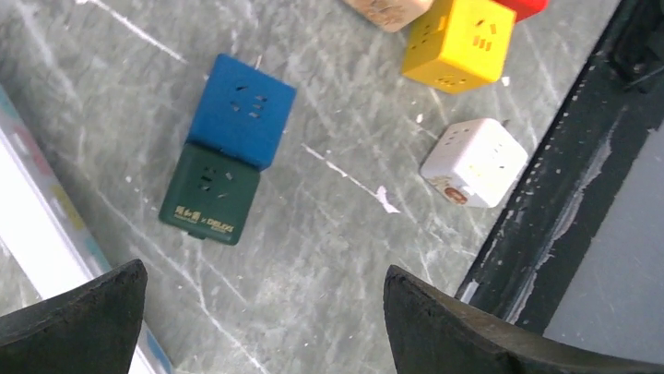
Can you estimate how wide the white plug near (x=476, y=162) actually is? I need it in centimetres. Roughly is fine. around 7 centimetres
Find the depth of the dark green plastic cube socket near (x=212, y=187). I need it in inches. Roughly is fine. around 11 inches
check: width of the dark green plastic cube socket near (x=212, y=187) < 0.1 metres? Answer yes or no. yes
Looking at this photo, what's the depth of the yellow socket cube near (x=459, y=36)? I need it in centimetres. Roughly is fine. around 31 centimetres
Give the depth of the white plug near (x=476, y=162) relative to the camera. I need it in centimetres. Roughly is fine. around 33 centimetres
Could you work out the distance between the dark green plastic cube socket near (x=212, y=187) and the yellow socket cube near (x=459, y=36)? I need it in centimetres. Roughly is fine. around 22 centimetres
